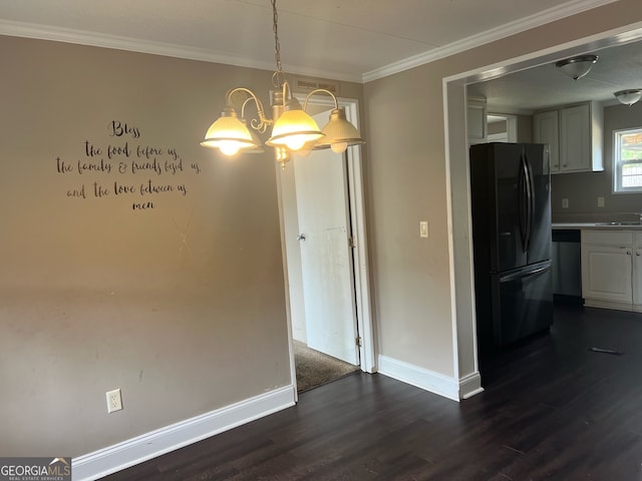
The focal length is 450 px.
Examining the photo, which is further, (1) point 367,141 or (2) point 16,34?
(1) point 367,141

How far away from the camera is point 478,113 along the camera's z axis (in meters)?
4.00

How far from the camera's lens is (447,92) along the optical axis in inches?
112

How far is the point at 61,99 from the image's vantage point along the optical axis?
2.23 metres

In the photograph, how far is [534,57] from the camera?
242 cm

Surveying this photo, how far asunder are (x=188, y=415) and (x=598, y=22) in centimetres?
303

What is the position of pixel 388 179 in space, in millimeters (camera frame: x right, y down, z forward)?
(498, -447, 3303)

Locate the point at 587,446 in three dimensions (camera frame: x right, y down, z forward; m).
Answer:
(1.41, 1.09, 2.37)

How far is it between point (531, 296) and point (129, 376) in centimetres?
326

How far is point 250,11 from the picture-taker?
2086 millimetres

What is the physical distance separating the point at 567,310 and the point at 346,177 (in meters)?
3.16

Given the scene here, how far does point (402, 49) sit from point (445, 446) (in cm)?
235

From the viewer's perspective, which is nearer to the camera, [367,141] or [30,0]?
[30,0]

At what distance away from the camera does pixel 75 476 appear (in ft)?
7.64

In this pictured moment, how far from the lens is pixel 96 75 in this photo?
2.32 meters

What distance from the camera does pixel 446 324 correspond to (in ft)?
10.0

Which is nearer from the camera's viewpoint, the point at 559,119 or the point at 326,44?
the point at 326,44

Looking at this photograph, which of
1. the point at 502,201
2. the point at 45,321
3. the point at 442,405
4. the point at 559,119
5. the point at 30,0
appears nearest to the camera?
the point at 30,0

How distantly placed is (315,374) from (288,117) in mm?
2684

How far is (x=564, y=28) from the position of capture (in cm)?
229

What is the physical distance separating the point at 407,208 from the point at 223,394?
1.75m

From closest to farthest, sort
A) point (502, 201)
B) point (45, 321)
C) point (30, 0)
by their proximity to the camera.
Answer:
point (30, 0) < point (45, 321) < point (502, 201)

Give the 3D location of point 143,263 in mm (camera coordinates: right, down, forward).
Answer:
(-983, 125, 2492)
